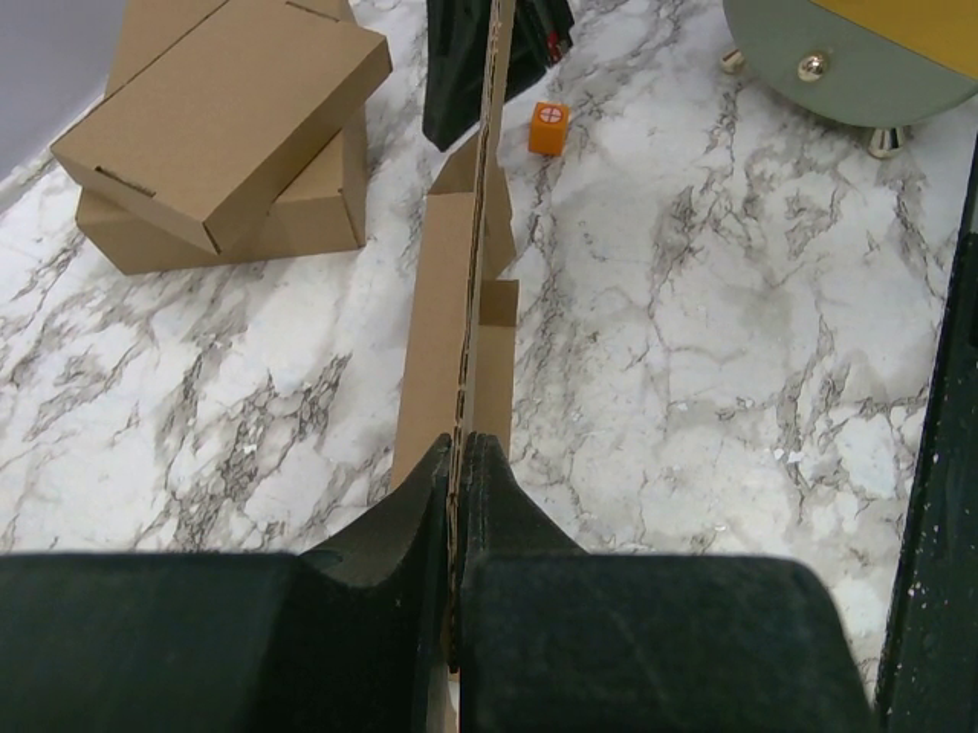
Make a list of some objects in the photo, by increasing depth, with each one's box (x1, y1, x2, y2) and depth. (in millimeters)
1. brown cardboard box: [52, 0, 390, 253]; 386 mm
2. small orange cube: [529, 102, 570, 156]; 484 mm

